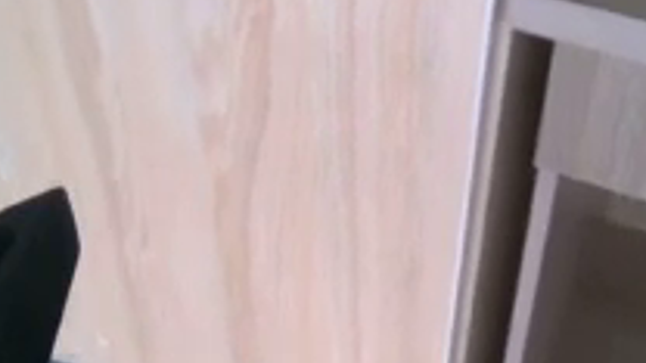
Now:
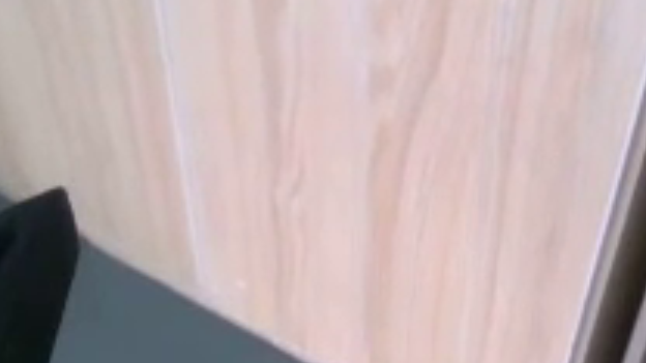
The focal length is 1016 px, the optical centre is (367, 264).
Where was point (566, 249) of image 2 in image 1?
[425, 284]
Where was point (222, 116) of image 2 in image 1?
[54, 178]
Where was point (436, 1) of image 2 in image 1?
[255, 46]
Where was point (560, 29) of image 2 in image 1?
[385, 66]
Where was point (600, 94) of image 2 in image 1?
[436, 128]
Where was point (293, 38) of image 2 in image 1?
[114, 94]
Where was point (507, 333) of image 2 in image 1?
out of view
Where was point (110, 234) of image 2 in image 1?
out of view
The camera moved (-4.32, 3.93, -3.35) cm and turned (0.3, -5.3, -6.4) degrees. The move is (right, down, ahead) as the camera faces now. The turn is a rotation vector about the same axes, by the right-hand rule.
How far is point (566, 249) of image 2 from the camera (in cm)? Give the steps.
Same point in image 1: (425, 284)
Lens distortion: small
Without the rotation = (425, 284) rotated by (-0.3, 5.3, 6.4) degrees = (517, 301)
Parallax in y = 301 - 249 = 52 px
Pixels from centre = 301 - 264 = 37 px
Depth = (focal length * move down - pixels from centre * move ahead) / parallax = (1016 * 3.93 - 37 * (-3.35)) / 52 = (3992.88 - (-123.95)) / 52 = 4116.83 / 52 = 79.2 cm
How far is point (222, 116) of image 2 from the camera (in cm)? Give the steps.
Same point in image 1: (54, 178)
Lens distortion: small
Without the rotation = (54, 178) rotated by (-0.3, 5.3, 6.4) degrees = (165, 157)
Parallax in x = 165 - 222 = -57 px
Pixels from centre = 165 - 367 = -202 px
Depth = (focal length * move right - pixels from centre * move ahead) / parallax = (1016 * (-4.32) - (-202) * (-3.35)) / (-57) = (-4389.12 - 676.7) / (-57) = -5065.82 / (-57) = 88.9 cm
